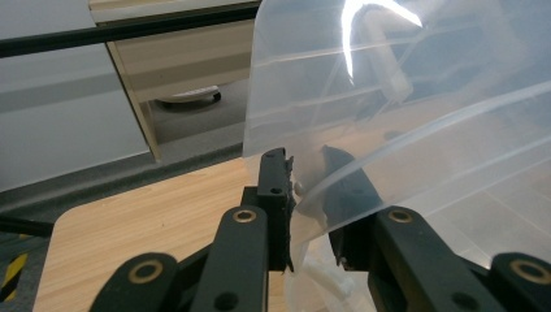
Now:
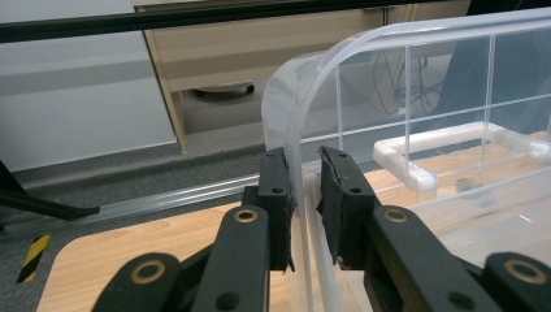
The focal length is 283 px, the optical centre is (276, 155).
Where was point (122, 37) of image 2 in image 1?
[87, 52]
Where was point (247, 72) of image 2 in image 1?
[211, 78]
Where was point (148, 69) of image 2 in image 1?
[115, 82]
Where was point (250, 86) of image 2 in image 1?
[216, 94]
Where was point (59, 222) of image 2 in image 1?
[36, 240]
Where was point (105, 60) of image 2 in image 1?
[71, 76]
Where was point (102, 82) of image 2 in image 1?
[69, 98]
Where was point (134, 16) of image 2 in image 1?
[98, 29]
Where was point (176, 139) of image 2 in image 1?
[148, 149]
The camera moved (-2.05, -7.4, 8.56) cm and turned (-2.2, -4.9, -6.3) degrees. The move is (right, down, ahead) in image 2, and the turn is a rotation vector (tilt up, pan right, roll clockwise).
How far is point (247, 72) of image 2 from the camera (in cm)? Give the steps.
In image 1: (211, 78)
Lens distortion: small
Corrected for the turn = (211, 78) rotated by (2.2, 4.9, 6.3) degrees = (245, 62)
Shift in y = 62 − 72 = -10 px
Pixels from centre = 62 − 155 = -93 px
Depth = (focal length × move down − pixels from centre × move ahead) ÷ shift = (283 × (-7.4) − (-93) × 8.56) ÷ (-10) = (-2094.2 − (-796.08)) ÷ (-10) = -1298.12 ÷ (-10) = 129.8 cm
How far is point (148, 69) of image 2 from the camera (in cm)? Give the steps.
In image 1: (115, 82)
Lens distortion: small
Corrected for the turn = (115, 82) rotated by (2.2, 4.9, 6.3) degrees = (153, 58)
Shift in y = 58 − 69 = -11 px
Pixels from centre = 58 − 155 = -97 px
Depth = (focal length × move down − pixels from centre × move ahead) ÷ shift = (283 × (-7.4) − (-97) × 8.56) ÷ (-11) = (-2094.2 − (-830.32)) ÷ (-11) = -1263.88 ÷ (-11) = 114.9 cm
